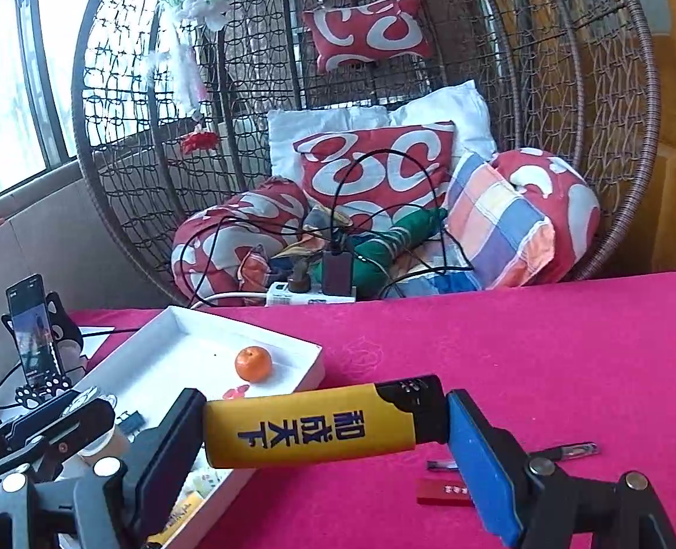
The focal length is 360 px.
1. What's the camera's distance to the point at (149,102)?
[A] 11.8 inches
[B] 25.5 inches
[B] 25.5 inches
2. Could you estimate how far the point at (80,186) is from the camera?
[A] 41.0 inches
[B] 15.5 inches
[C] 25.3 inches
[C] 25.3 inches
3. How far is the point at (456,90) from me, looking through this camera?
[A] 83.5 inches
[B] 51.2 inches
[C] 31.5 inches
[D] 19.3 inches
[C] 31.5 inches
